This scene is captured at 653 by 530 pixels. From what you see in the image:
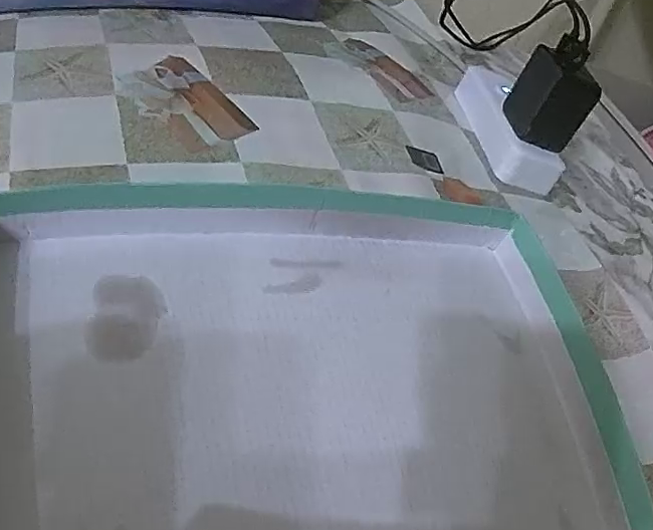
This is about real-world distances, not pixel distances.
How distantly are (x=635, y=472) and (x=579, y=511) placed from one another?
0.119 feet

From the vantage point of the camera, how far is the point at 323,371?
10.41 inches

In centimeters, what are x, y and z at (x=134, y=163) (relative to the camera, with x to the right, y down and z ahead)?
(-9.9, -5.8, 32.1)

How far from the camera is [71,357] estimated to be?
0.23m

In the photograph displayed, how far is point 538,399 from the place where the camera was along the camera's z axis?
11.86 inches

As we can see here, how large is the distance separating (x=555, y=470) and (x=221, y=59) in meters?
0.33

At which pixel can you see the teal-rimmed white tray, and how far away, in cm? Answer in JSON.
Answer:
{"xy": [603, 381], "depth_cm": 29.5}

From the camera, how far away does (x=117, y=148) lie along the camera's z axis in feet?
1.07

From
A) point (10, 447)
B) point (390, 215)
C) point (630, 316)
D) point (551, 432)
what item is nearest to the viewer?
point (10, 447)

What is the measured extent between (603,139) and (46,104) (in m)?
0.51

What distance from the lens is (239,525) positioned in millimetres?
207

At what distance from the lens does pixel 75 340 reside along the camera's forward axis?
0.23 m

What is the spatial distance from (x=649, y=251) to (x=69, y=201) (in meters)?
0.43

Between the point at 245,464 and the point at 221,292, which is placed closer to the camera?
the point at 245,464

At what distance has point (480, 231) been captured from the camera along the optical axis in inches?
13.86

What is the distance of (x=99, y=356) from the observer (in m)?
0.23

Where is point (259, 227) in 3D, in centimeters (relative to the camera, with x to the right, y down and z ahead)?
(-3.2, -1.9, 30.6)

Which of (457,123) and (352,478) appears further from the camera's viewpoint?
(457,123)

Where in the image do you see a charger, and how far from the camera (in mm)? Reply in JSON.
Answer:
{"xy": [548, 95], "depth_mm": 398}
